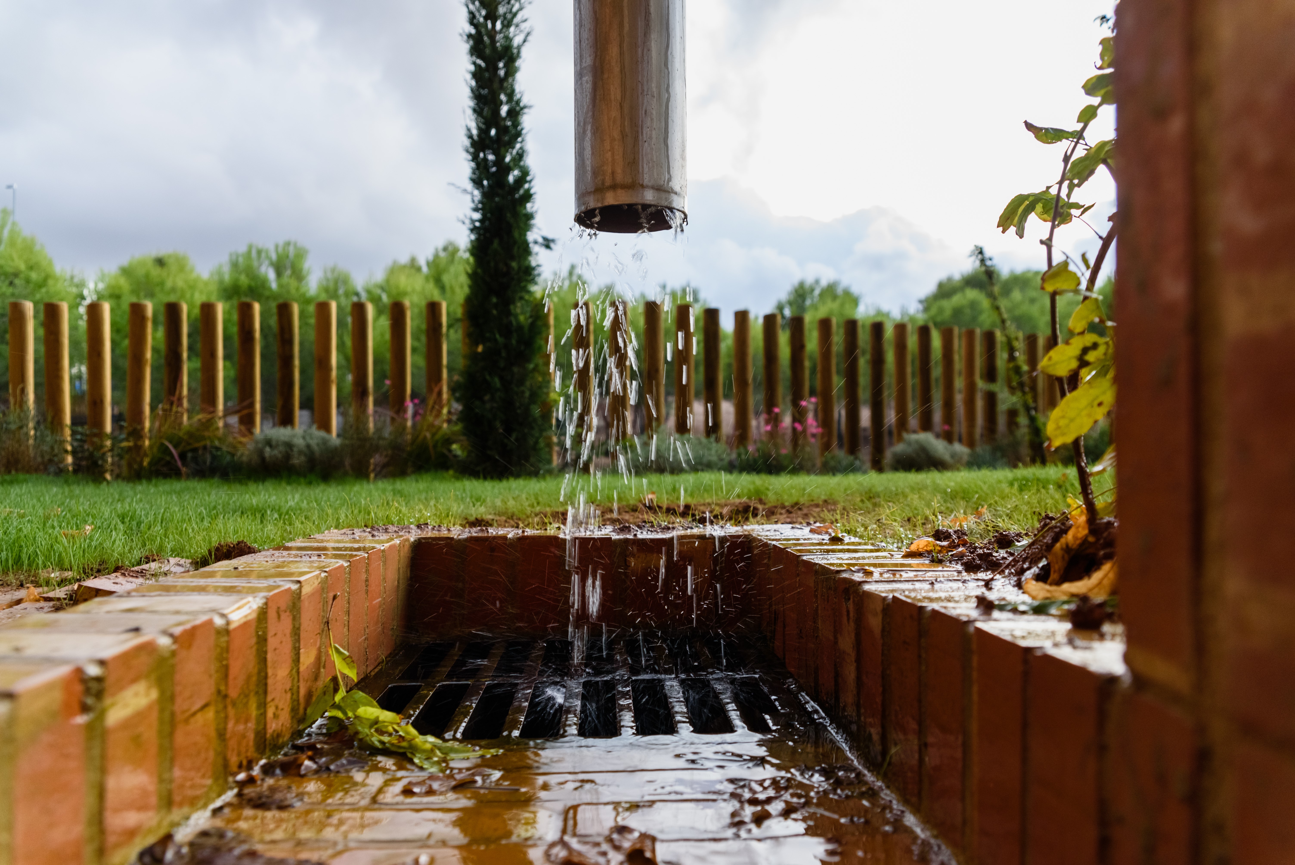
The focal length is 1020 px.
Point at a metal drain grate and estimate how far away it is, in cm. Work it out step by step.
Pixel: (595, 688)
Edge pixels: (381, 696), (793, 688)
Apparent span = sqrt((793 - 381)^2 + (696 - 688)^2) = 412 px
Physical span: about 31.2 cm
Depth = focal length * physical span / apparent span = 1020 * 31.2 / 412 = 77.2 cm
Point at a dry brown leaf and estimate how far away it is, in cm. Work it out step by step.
Pixel: (1078, 587)
Edge pixels: (1026, 593), (1115, 579)
Apparent span = sqrt((1115 - 1026)^2 + (593 - 579)^2) = 90 px
Physical span: about 4.9 cm
Depth = focal length * physical span / apparent span = 1020 * 4.9 / 90 = 55.5 cm
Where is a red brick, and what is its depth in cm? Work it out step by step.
Pixel: (943, 724)
Edge pixels: (940, 610), (953, 848)
Apparent span = sqrt((953 - 940)^2 + (848 - 610)^2) = 238 px
Physical span: about 12.1 cm
Depth = focal length * physical span / apparent span = 1020 * 12.1 / 238 = 51.9 cm
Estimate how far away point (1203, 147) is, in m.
0.370
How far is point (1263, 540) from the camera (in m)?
0.348
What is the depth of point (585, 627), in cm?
94.1
